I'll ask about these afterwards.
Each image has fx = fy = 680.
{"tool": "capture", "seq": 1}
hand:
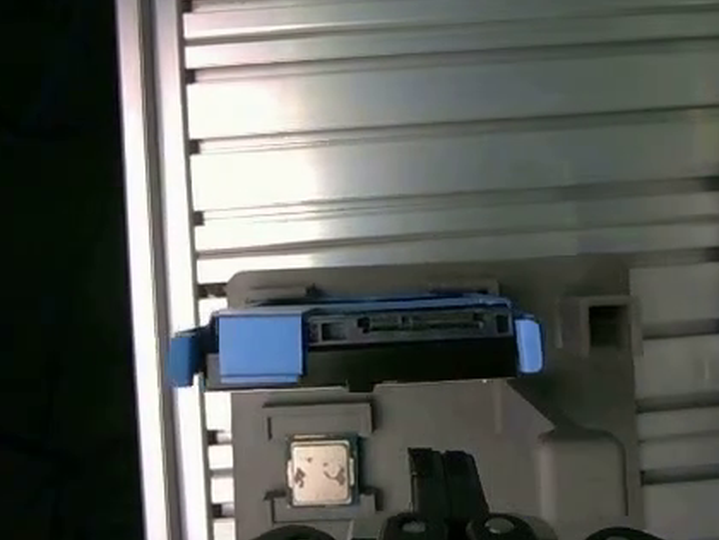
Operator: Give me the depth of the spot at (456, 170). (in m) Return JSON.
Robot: {"answer_m": 0.370}
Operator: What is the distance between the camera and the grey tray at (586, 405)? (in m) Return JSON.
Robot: {"answer_m": 0.365}
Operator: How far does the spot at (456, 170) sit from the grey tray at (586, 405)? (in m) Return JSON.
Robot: {"answer_m": 0.146}
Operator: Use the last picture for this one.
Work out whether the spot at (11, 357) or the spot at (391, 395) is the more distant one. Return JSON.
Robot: {"answer": "spot at (11, 357)"}
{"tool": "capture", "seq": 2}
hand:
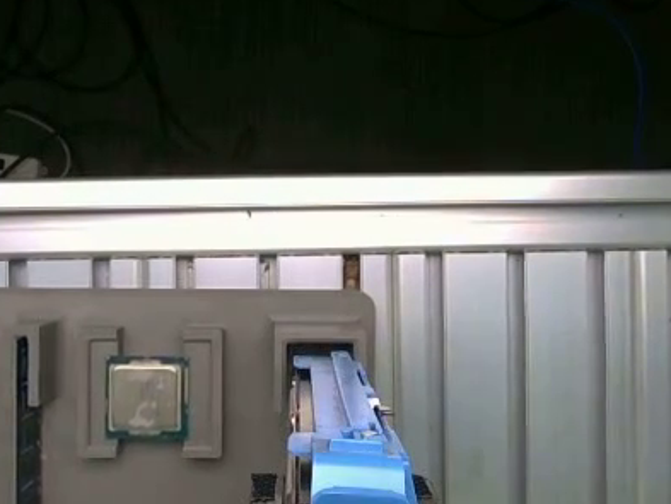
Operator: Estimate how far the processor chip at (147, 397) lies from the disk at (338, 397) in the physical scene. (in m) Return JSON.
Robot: {"answer_m": 0.136}
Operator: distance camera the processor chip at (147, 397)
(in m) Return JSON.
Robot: {"answer_m": 0.300}
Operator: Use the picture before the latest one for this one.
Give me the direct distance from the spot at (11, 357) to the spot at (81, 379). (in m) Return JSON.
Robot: {"answer_m": 0.128}
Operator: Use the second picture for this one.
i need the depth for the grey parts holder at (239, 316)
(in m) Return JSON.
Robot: {"answer_m": 0.315}
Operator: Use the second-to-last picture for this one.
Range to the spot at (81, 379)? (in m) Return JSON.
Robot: {"answer_m": 1.217}
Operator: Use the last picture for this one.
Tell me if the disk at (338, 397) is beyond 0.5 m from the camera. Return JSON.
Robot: {"answer": false}
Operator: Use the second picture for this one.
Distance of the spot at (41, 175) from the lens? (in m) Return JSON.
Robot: {"answer_m": 1.121}
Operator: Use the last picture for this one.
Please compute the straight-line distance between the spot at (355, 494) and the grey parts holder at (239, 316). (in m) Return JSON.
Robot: {"answer_m": 0.195}
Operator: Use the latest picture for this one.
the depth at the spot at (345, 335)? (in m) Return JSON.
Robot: {"answer_m": 0.309}
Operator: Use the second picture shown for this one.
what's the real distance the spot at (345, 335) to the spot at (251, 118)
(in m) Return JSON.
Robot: {"answer_m": 0.882}
